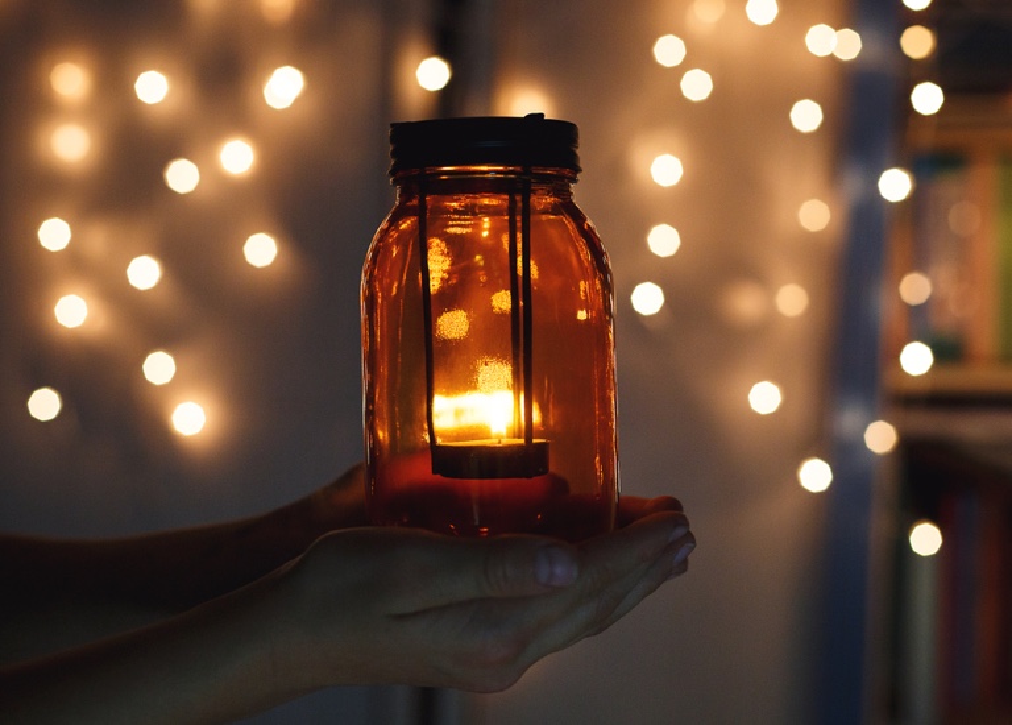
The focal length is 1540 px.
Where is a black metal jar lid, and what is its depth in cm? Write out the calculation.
Pixel: (484, 143)
Opposite edges: (390, 144), (577, 141)
Apparent span = √((577 − 390)² + (144 − 141)²) = 187 px
Physical span ≈ 7.2 cm
Depth = focal length × physical span ÷ apparent span = 1540 × 7.2 ÷ 187 = 59.3 cm
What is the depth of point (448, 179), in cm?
60.9
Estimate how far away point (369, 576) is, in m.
0.54
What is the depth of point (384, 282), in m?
0.66
